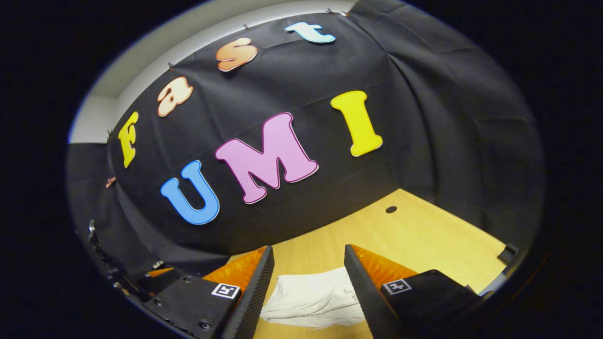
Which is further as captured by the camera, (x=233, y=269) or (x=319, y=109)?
(x=319, y=109)

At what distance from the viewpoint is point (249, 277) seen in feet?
0.264

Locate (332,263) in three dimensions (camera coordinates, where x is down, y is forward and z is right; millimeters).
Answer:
(400, 510, 117)

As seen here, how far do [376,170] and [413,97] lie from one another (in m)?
0.497

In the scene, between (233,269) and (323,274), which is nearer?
(233,269)

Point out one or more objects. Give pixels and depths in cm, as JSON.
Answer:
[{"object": "table", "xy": [422, 229], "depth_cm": 41.7}, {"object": "trousers", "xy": [311, 298], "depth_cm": 35.9}]

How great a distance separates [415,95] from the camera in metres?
0.592

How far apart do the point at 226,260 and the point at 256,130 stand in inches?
33.08

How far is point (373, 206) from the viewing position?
76.1 centimetres

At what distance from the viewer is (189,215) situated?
63.8cm

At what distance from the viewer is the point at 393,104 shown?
0.650 metres

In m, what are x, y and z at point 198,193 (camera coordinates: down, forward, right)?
(0.119, 0.620, -0.467)

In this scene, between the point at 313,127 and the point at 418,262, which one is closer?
the point at 418,262

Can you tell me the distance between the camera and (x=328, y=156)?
2.222ft

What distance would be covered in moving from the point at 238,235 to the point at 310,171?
50.7cm

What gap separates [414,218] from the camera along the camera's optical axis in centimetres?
49.8

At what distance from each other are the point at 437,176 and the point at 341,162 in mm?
566

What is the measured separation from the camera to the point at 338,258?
0.521 m
